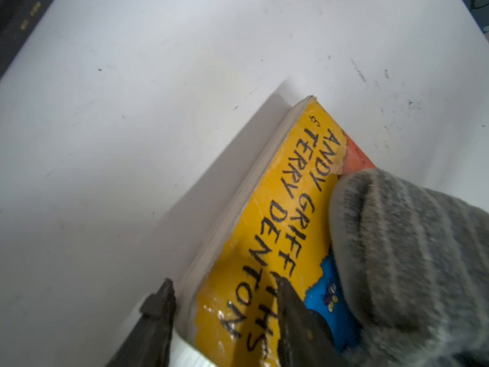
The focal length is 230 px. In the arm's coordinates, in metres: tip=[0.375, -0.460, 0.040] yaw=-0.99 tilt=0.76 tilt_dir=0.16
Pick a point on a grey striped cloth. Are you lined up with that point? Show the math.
Grey striped cloth: pixel (427, 260)
Spot straight below the gripper: (224, 289)
Error right in the picture ≈ 0.084 m
Error up in the picture ≈ 0.009 m
Picture right, in the arm's axes = (cos(yaw), sin(yaw)) = (cos(-0.99), sin(-0.99)) = (0.549, -0.836)
Picture up, in the arm's axes = (-sin(yaw), cos(yaw)) = (0.836, 0.549)
Move = error right · picture right + error up · picture up = 0.084 · (0.549, -0.836) + 0.009 · (0.836, 0.549) = (0.054, -0.065) m
New position = tip + move = (0.375, -0.460) + (0.054, -0.065) = (0.429, -0.525) m
Distance to move = √(0.054² + (-0.065)²) = 0.085 m
Lined up (within 0.02 m)? 0.085 ≥ 0.02, so no
